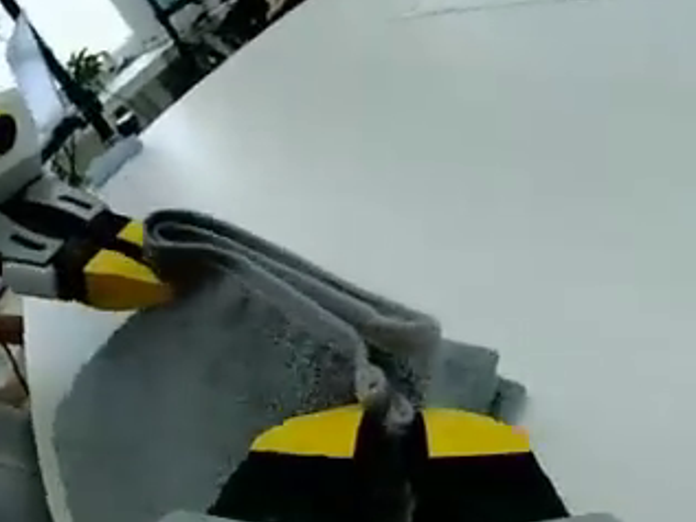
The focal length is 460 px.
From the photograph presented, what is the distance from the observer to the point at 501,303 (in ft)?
0.600

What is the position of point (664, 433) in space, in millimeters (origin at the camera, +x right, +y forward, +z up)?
(98, 116, -59)

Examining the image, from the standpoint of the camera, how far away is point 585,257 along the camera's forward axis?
17.4 centimetres

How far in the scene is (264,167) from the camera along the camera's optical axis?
386 millimetres

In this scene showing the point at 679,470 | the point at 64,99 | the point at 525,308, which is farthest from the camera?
the point at 64,99

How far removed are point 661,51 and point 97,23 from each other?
4.726 meters

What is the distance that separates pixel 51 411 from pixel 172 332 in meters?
0.199

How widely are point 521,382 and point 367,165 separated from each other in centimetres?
19.1

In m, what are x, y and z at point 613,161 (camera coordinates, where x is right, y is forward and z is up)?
(0.129, 0.196, 0.046)

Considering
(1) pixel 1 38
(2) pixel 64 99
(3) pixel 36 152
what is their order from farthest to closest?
1. (1) pixel 1 38
2. (2) pixel 64 99
3. (3) pixel 36 152

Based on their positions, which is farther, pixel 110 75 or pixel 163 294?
pixel 110 75

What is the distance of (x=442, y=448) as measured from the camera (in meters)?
0.086

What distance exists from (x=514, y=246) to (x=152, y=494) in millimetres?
201

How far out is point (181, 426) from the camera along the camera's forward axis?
0.632 ft

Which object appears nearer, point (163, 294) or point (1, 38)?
point (163, 294)

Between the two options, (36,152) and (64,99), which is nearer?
(36,152)

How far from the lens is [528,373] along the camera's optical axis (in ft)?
0.517

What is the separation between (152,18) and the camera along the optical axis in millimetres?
3792

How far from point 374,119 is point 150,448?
10.80 inches

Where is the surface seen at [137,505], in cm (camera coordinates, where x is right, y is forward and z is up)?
(-10.0, 18.2, -11.9)

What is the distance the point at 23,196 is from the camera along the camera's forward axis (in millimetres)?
232

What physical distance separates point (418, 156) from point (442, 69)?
117 mm

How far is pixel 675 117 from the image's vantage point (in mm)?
189
